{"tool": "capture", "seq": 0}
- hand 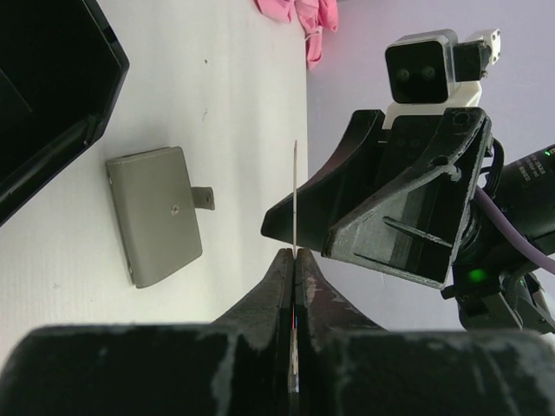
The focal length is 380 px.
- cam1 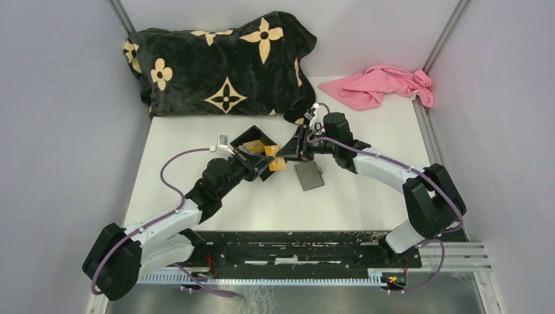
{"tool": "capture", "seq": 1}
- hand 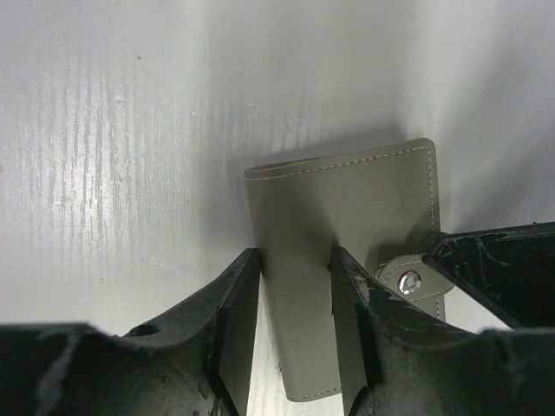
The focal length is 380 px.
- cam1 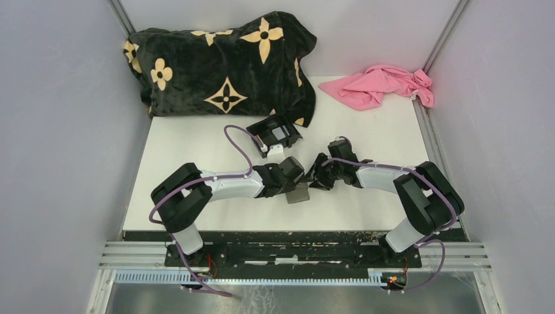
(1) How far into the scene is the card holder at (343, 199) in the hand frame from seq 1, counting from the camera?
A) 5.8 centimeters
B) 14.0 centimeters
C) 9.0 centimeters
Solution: B) 14.0 centimeters
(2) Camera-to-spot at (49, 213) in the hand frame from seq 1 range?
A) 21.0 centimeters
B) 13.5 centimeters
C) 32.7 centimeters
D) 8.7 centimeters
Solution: B) 13.5 centimeters
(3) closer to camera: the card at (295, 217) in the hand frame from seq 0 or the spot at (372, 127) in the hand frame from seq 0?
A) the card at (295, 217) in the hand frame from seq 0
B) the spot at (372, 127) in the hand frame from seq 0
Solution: A) the card at (295, 217) in the hand frame from seq 0
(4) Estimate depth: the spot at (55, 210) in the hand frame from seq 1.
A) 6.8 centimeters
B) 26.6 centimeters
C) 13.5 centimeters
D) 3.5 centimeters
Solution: C) 13.5 centimeters
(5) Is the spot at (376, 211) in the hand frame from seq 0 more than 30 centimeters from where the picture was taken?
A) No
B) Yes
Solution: A) No
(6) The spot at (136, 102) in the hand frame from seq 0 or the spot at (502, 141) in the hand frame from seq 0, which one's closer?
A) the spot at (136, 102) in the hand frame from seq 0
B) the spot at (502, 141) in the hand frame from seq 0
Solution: A) the spot at (136, 102) in the hand frame from seq 0
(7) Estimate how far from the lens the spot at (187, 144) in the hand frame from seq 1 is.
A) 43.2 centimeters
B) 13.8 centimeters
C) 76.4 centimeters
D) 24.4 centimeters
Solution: B) 13.8 centimeters
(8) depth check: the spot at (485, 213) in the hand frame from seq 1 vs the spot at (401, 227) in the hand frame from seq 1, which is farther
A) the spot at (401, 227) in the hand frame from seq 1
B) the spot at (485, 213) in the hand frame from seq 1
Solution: B) the spot at (485, 213) in the hand frame from seq 1
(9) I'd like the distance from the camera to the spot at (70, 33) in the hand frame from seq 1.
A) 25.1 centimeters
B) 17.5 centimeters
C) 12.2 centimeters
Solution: C) 12.2 centimeters
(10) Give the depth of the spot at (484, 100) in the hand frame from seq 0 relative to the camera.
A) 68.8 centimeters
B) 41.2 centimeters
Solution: A) 68.8 centimeters
